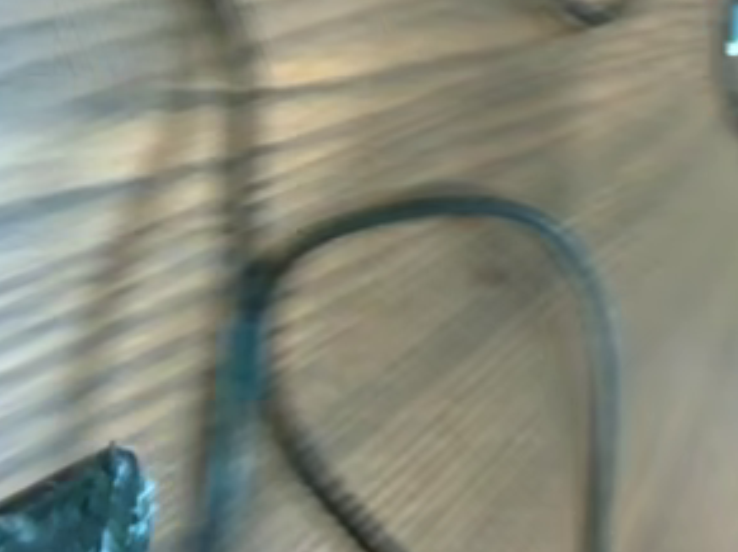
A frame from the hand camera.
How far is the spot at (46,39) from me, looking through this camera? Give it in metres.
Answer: The depth is 0.144 meters.
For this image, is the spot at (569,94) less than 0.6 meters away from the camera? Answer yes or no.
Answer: Yes.
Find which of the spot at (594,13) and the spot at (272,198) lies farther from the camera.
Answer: The spot at (594,13) is more distant.
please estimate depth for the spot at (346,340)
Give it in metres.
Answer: It's about 0.185 meters away.
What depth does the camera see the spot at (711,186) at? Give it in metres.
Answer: 0.349 meters, roughly.
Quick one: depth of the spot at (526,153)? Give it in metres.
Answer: The depth is 0.242 meters.
